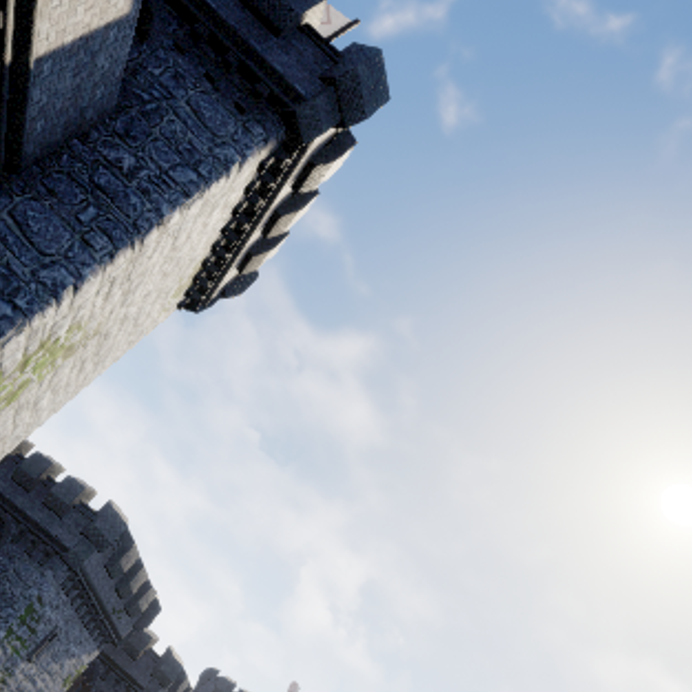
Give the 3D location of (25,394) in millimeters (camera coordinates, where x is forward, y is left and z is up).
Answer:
(16048, 7612, -1105)

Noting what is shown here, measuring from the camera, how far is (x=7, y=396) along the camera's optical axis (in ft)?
48.9

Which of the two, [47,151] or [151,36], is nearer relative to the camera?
[47,151]

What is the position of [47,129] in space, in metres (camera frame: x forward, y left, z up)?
(12.70, 5.68, 4.11)

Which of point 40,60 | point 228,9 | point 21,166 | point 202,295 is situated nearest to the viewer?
point 40,60

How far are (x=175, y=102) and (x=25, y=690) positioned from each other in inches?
1276

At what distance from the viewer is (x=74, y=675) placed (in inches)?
1515

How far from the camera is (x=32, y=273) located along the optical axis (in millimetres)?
12443

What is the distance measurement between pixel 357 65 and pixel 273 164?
3.12 metres

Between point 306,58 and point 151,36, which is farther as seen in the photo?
point 306,58

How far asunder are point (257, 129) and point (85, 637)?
32388mm

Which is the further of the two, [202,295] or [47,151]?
[202,295]

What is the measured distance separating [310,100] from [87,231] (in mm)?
6360

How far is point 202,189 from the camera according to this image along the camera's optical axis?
15.0 metres

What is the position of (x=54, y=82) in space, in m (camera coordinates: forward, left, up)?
(11.66, 5.10, 4.58)

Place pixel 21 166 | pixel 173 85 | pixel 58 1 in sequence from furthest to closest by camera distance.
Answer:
1. pixel 173 85
2. pixel 21 166
3. pixel 58 1

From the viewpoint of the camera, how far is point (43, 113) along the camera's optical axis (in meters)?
12.1

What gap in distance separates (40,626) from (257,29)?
2996 cm

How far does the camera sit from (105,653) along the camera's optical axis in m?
49.3

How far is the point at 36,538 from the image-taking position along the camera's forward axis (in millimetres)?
33745

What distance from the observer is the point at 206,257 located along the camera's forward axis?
20991mm

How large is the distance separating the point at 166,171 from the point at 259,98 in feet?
10.5

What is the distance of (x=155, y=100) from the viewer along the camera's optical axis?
15164 mm
